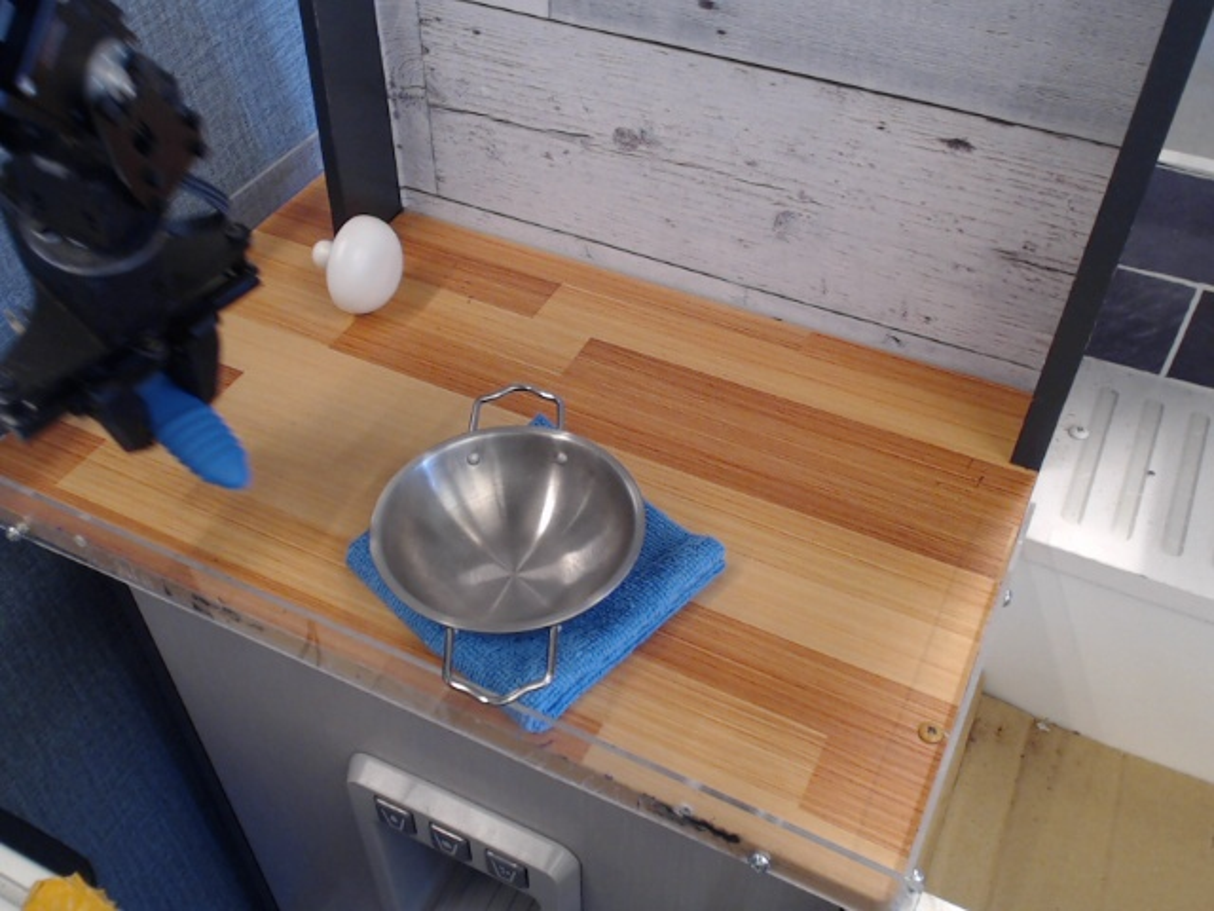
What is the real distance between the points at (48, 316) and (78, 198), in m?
0.071
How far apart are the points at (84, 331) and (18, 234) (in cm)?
3.6
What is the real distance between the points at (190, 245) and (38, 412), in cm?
7.6
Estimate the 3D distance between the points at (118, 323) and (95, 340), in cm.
1.2
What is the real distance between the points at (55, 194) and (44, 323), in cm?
6.8
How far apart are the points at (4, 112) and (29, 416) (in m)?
0.105
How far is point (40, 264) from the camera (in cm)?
37.2
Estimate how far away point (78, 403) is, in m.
0.397
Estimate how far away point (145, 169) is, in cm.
32.4
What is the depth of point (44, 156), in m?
0.316
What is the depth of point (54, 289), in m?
0.380
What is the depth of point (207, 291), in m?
0.418
